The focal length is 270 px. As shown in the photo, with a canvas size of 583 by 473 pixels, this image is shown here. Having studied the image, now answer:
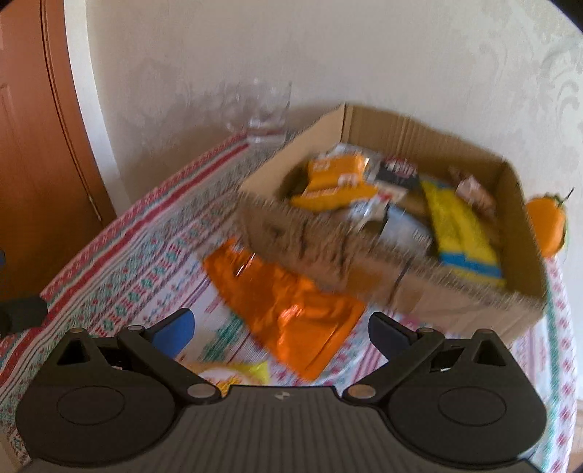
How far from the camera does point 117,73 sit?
486 mm

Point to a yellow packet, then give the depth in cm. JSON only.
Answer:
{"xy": [233, 374], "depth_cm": 14.9}

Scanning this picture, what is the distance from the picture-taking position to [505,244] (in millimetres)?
218

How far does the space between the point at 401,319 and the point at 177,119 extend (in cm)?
57.0

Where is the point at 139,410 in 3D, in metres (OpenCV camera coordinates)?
(-0.031, 0.034, 0.044)

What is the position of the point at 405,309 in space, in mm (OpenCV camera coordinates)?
(91, 44, 183)

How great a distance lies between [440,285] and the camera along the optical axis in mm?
148

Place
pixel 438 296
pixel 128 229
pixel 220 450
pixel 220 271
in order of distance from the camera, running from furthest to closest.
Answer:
pixel 128 229, pixel 220 271, pixel 438 296, pixel 220 450

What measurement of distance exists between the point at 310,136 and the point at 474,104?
236 millimetres

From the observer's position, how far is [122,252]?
24.3cm

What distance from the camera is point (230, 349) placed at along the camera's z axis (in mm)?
182

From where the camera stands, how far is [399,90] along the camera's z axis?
11.70 inches

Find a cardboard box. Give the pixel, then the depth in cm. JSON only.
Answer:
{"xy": [473, 302], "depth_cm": 14.1}

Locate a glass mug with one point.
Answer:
(263, 108)

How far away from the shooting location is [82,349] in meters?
0.066

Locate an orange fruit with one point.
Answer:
(547, 226)

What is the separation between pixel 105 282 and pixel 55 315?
67 mm

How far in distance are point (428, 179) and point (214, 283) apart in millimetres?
285

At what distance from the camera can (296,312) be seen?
0.179 metres

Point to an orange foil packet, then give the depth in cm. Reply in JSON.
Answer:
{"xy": [291, 309], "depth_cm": 17.8}

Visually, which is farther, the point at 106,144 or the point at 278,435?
the point at 106,144

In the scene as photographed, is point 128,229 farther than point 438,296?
Yes
